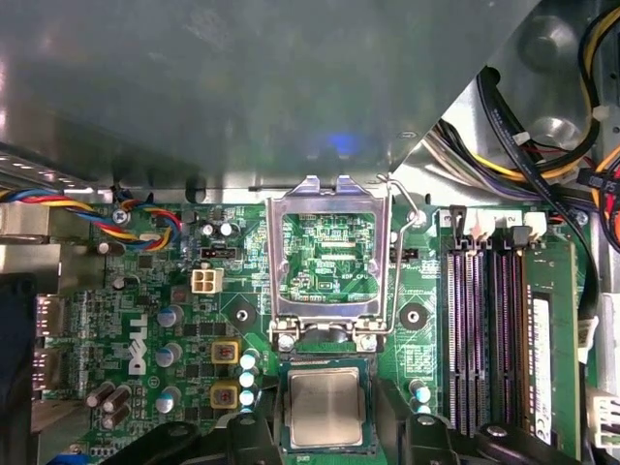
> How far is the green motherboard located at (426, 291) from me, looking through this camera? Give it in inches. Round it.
7 in.
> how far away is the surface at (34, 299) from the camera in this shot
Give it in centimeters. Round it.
12 cm from the camera.
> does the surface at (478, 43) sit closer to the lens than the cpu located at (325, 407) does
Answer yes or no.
Yes.
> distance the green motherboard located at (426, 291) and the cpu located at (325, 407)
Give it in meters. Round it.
0.07 m or so.
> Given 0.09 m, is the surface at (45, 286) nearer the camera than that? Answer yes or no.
No.
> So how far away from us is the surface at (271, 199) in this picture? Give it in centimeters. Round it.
14 cm.
